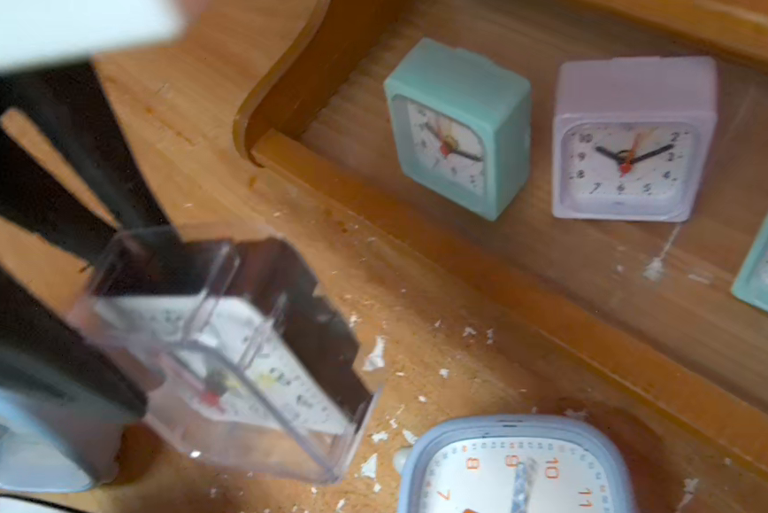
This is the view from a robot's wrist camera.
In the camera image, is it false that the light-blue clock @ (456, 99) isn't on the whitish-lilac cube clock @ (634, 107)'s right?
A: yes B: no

B

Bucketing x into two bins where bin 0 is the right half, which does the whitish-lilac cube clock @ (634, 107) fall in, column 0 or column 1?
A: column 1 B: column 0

B

